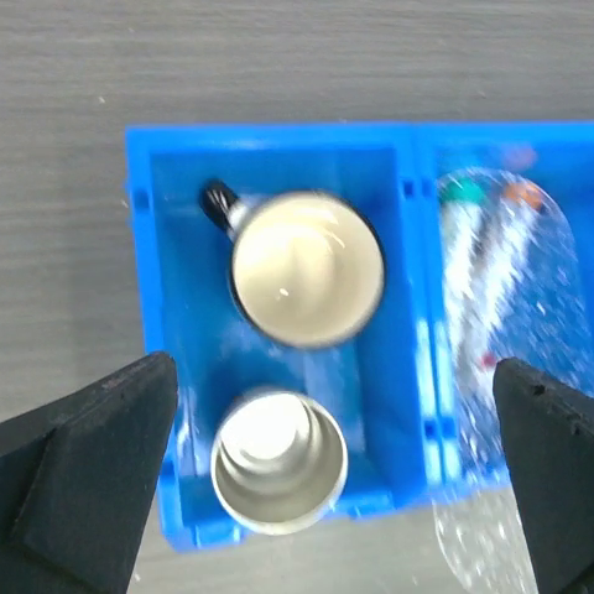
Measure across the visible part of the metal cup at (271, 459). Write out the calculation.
True size ≈ 8.5 cm
Endpoints: (218, 433), (340, 493)
Apparent size = √((340 - 218)² + (493 - 433)²) = 136 px
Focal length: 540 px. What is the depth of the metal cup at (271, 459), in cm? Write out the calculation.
Distance from the camera = focal length · true size / apparent size = 540 · 8.5 / 136 = 33.8 cm
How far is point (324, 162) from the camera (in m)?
0.30
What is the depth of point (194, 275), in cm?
37.4
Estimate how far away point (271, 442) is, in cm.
35.2
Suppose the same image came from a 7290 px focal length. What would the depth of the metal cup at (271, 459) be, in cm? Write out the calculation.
Distance from the camera = focal length · true size / apparent size = 7290 · 8.5 / 136 = 455.6 cm
